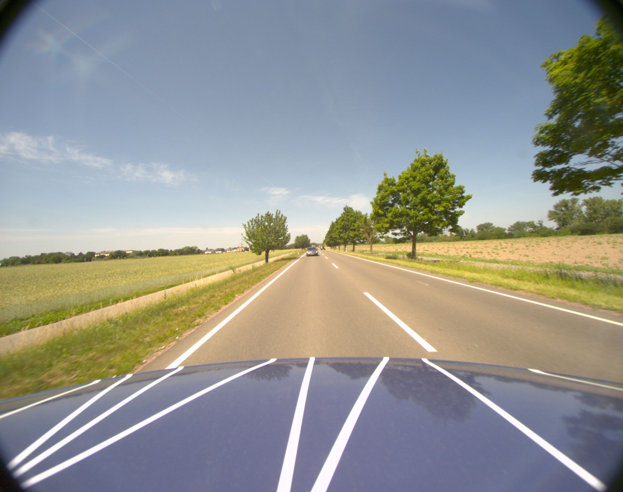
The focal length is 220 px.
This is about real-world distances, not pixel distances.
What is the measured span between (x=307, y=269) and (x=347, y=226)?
37.3 meters

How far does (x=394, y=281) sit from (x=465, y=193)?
13.8m

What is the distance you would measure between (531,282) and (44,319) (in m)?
20.0

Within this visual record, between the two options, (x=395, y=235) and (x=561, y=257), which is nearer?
(x=395, y=235)

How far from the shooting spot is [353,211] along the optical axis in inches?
1997

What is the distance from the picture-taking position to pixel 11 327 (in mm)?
8757

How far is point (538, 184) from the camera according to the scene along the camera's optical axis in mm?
7675

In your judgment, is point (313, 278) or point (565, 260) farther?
point (565, 260)

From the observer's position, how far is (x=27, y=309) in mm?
9785

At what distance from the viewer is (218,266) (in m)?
28.1

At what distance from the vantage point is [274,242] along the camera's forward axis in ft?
93.6

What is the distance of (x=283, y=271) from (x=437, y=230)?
13.9 metres

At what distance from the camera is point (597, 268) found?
1497cm

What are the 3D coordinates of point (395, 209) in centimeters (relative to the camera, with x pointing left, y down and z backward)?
(-717, -339, -1904)

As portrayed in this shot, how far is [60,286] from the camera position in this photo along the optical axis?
597 inches

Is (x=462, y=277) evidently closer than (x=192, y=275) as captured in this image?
Yes

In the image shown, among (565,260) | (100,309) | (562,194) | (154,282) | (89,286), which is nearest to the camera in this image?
(562,194)

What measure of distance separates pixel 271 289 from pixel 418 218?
13.8m

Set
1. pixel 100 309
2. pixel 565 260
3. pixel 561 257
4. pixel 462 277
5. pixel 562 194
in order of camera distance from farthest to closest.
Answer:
pixel 561 257, pixel 565 260, pixel 100 309, pixel 462 277, pixel 562 194

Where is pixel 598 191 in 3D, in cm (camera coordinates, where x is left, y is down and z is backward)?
(-885, -175, -678)

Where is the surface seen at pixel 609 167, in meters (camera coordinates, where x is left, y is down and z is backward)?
(-9.18, -2.50, -6.76)

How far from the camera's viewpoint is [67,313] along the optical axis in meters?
10.7

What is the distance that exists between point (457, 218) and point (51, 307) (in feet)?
90.3
